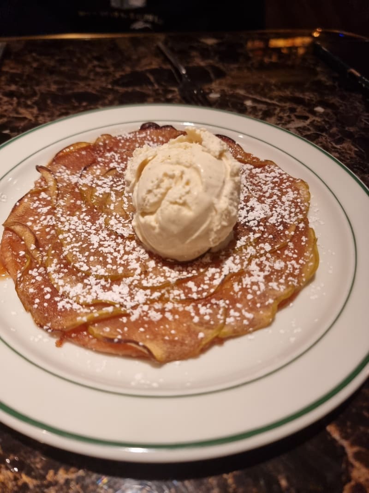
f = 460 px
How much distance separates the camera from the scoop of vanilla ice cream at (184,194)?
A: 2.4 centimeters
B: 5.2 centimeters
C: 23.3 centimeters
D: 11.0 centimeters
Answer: C
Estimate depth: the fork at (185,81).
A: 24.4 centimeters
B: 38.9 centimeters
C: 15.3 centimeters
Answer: B
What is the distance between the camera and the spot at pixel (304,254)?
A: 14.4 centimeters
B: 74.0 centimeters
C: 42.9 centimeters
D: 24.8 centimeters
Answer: D
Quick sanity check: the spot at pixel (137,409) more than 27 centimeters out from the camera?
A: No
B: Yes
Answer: A
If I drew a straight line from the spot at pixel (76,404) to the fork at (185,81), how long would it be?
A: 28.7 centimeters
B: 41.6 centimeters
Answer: A
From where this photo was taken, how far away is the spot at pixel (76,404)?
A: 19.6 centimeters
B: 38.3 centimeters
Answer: A
